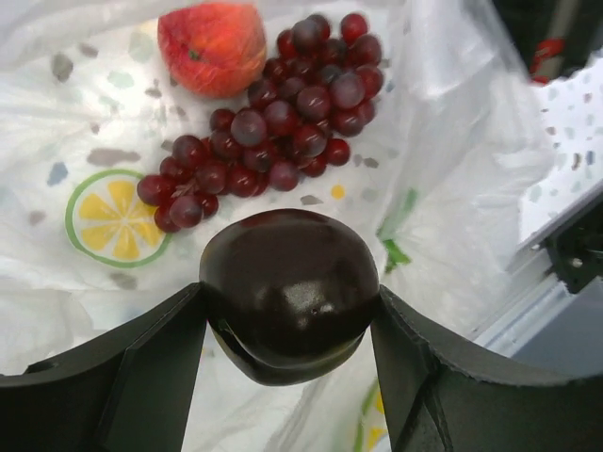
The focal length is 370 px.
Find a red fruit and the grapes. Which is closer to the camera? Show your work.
Red fruit: pixel (212, 48), depth ≈ 20.5 cm
Grapes: pixel (274, 123), depth ≈ 23.0 cm
Depths: 20.5 < 23.0
Answer: red fruit
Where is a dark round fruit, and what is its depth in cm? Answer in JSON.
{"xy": [284, 283], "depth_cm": 11.2}
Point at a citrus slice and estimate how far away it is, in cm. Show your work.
Location: (114, 217)
Opposite edges: (93, 175), (130, 268)
Apparent size = √((130 − 93)² + (268 − 175)²) = 100 px
Physical size ≈ 6.4 cm
Distance = focal length × physical size / apparent size = 370 × 6.4 / 100 = 23.7 cm
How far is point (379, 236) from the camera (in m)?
0.308
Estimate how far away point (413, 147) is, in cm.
31.7
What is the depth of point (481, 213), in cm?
34.6
